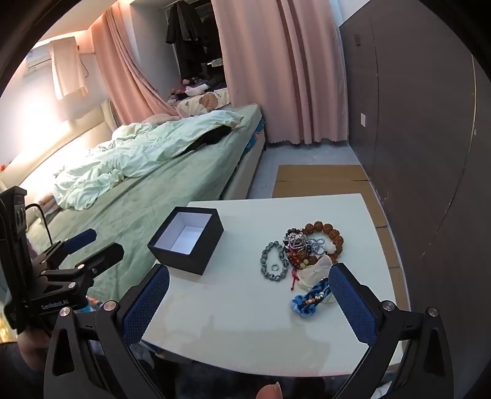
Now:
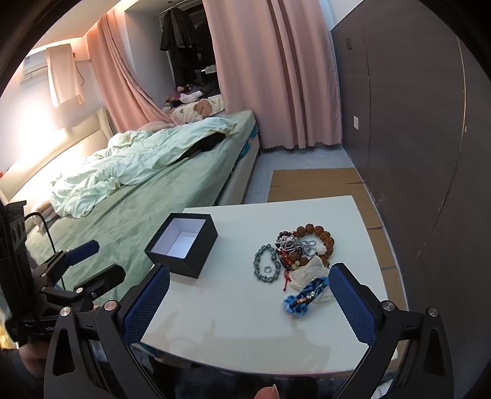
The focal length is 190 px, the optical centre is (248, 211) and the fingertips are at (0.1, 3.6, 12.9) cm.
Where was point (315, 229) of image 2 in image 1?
[324, 227]
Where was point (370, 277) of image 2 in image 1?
[375, 277]
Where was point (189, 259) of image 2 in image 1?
[194, 255]
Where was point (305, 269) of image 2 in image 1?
[314, 268]
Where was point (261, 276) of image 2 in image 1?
[268, 274]
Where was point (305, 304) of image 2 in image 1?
[314, 305]
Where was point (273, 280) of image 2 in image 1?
[281, 279]
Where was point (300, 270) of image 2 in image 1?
[309, 269]
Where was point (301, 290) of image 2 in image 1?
[309, 290]
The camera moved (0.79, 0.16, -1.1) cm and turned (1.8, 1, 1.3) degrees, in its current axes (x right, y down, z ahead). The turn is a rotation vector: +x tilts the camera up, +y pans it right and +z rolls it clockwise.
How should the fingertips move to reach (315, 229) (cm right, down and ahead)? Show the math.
Match in image 1: (324, 227)
Lens distortion: small
Corrected for the turn = (324, 227) rotated by (-1.8, -1, -1.3) degrees = (321, 231)
Parallax in x = 321 − 315 = 6 px, too small to triangulate
Depth ≈ 32.5 cm
Right of the camera ≈ 12.2 cm
Down from the camera ≈ 3.3 cm
Offset = (right, down, depth) − fingertips = (12.2, 3.3, 32.5) − (0.1, 3.6, 12.9) = (12.1, -0.3, 19.6) cm
Would the fingertips close on that exact spot? no
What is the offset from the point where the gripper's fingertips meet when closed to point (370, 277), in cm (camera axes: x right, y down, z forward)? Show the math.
Match in image 1: (375, 277)
Lens distortion: too large to triangulate
Depth ≈ 23.5 cm
Right of the camera ≈ 18.9 cm
Down from the camera ≈ 10.3 cm
Offset = (right, down, depth) − fingertips = (18.9, 10.3, 23.5) − (0.1, 3.6, 12.9) = (18.8, 6.7, 10.6) cm
Would the fingertips close on that exact spot? no
